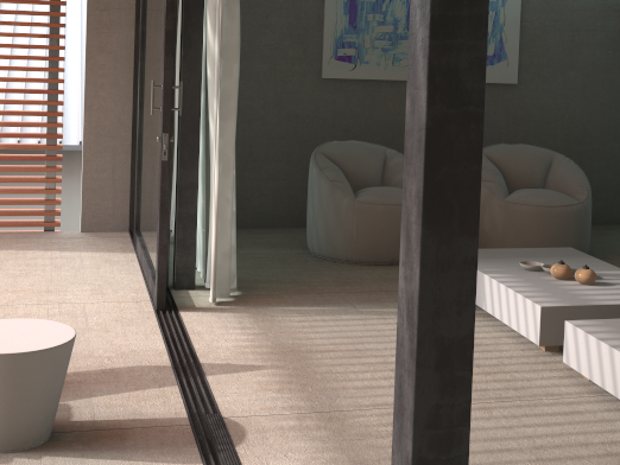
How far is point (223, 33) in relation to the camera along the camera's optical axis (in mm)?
5924

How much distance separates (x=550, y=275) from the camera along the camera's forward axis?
5.99m

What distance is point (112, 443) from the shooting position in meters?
4.13

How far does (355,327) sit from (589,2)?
15.0 feet

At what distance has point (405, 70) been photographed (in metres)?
8.59

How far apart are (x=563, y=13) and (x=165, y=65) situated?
444 centimetres

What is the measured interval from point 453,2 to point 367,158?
581 centimetres

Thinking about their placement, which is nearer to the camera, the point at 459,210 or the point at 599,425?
the point at 459,210

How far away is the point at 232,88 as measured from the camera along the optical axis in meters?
6.00

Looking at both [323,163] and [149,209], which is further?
[323,163]

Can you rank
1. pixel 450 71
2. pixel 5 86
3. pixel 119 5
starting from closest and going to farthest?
pixel 450 71
pixel 119 5
pixel 5 86

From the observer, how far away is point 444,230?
2.06 metres

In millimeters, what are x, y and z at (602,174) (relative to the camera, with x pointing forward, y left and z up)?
(9200, -2588, 504)

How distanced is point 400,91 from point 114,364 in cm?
433

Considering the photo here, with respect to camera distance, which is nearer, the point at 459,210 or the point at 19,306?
the point at 459,210

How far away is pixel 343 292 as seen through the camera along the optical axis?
6518 millimetres

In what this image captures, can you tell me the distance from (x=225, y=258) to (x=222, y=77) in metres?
1.05

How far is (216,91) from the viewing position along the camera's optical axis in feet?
19.9

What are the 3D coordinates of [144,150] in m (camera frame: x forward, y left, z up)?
(7.25, 1.14, 0.57)

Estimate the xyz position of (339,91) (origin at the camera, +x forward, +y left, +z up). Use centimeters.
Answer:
(853, -24, 115)

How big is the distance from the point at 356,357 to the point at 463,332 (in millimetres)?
3135

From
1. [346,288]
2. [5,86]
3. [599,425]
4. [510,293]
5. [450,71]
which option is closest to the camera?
[450,71]

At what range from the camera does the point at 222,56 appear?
5.94 m
